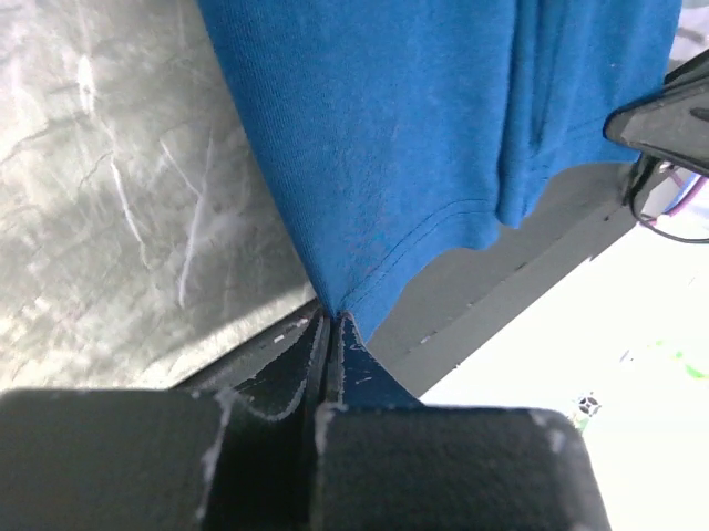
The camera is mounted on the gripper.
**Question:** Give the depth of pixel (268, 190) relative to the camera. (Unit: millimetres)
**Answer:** Roughly 134 millimetres from the viewpoint.

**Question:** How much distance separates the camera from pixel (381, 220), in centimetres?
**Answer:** 15.9 centimetres.

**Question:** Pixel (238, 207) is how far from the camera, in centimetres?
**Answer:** Maybe 13.1 centimetres.

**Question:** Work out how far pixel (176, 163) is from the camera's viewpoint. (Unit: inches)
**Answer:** About 4.4 inches from the camera.

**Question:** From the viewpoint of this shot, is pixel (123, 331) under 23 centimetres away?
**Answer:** yes

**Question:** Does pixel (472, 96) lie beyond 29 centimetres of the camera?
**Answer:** no

